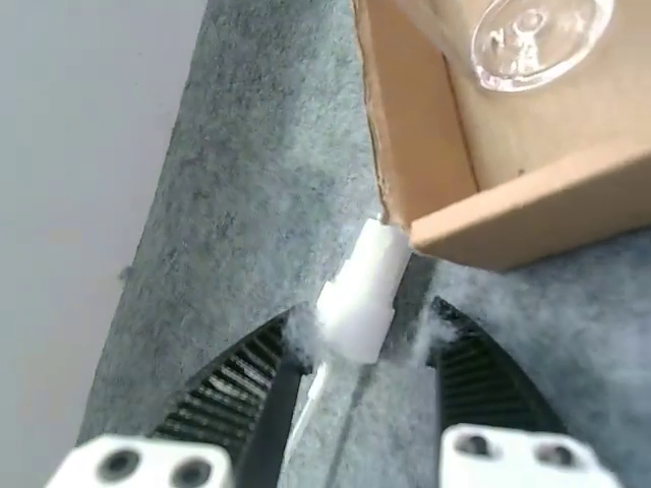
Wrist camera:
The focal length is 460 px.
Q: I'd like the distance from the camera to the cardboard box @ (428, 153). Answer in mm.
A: 115mm
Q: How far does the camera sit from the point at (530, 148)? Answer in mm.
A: 121mm
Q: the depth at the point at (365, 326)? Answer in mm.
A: 128mm
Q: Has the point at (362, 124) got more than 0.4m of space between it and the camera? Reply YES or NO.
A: NO
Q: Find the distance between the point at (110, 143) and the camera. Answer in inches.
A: 10.5in
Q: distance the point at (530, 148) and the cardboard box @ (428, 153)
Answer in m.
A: 0.028m
